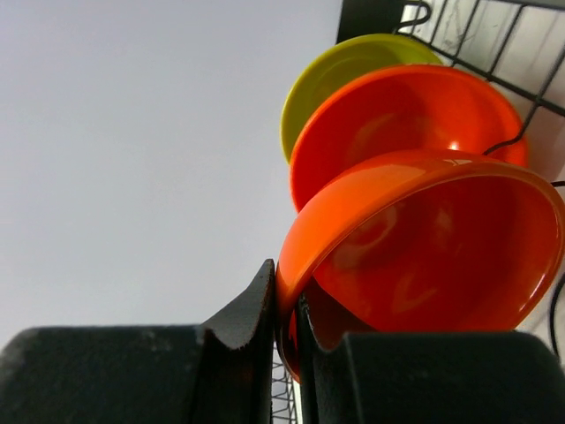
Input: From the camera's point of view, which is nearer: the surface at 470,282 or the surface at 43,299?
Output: the surface at 470,282
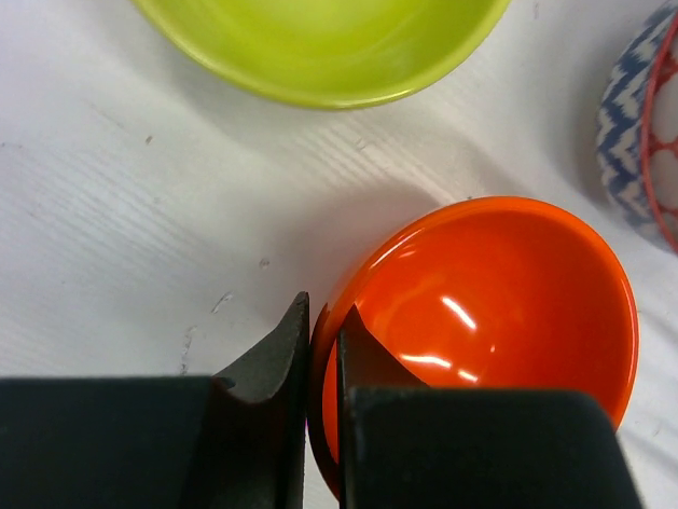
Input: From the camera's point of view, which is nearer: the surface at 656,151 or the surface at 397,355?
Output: the surface at 656,151
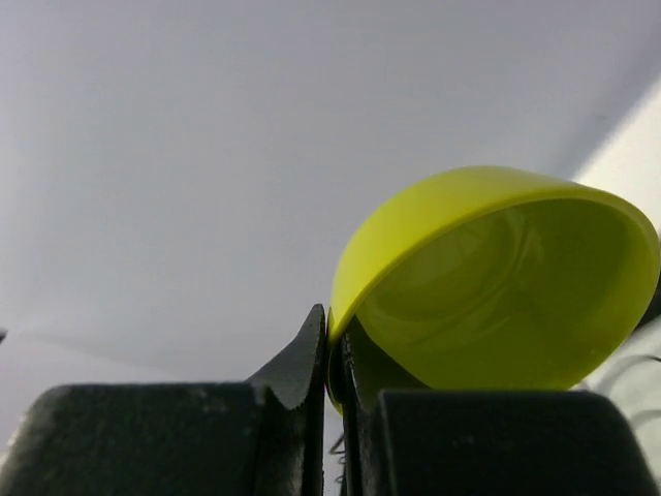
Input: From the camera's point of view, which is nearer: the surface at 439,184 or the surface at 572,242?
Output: the surface at 439,184
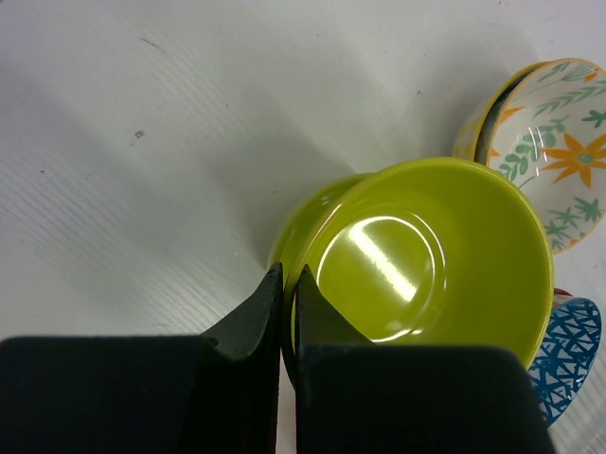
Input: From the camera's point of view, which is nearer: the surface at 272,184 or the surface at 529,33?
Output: the surface at 272,184
